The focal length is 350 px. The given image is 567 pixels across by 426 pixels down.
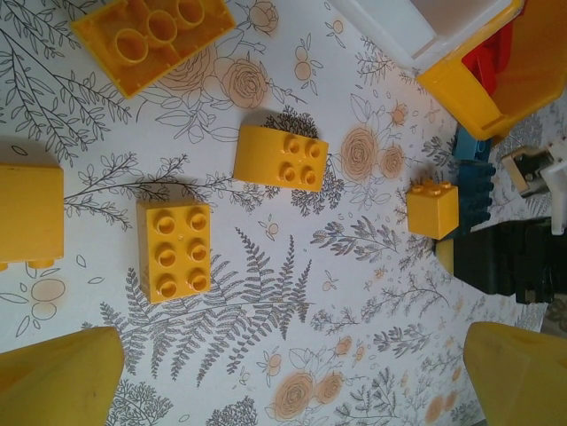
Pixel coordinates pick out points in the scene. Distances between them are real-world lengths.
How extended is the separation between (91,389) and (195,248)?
94mm

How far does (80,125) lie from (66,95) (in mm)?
13

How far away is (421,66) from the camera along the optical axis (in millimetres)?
232

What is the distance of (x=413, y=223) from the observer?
0.31 metres

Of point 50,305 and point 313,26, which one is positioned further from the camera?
point 313,26

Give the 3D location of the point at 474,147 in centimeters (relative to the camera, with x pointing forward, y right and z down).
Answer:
(32.2, 17.7, -6.2)

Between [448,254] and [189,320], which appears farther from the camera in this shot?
[448,254]

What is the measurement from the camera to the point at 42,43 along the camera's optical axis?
5.51 inches

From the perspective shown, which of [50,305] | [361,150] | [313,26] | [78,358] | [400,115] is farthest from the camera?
[400,115]

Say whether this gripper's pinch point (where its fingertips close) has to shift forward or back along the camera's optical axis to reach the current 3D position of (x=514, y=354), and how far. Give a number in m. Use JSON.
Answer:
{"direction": "back", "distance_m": 0.019}

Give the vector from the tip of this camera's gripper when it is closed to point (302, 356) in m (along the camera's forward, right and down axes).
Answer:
(0.174, 0.011, 0.077)

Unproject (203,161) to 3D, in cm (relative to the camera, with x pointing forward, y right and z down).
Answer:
(19.1, -4.6, -2.8)

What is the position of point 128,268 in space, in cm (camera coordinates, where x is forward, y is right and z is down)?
(17.7, -8.2, 2.8)

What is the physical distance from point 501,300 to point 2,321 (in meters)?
0.56

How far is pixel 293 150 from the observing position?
20.0cm

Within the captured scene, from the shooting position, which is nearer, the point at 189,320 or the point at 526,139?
the point at 189,320

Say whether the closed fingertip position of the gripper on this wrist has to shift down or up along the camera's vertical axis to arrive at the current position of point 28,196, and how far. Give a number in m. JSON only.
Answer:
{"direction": "up", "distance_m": 0.041}

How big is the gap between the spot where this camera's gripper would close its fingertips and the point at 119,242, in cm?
11.8

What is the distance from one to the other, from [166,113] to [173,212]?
5.1 cm

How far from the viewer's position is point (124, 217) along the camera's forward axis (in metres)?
0.17

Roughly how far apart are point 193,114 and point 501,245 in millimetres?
268

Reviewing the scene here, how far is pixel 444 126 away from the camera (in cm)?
32.4

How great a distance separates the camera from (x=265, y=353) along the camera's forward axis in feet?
0.80

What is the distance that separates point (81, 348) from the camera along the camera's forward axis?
78 millimetres

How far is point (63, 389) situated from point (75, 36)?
0.464 ft

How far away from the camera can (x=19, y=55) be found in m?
0.14

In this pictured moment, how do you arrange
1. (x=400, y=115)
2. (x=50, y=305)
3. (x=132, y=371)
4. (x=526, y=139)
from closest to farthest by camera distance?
(x=50, y=305), (x=132, y=371), (x=400, y=115), (x=526, y=139)
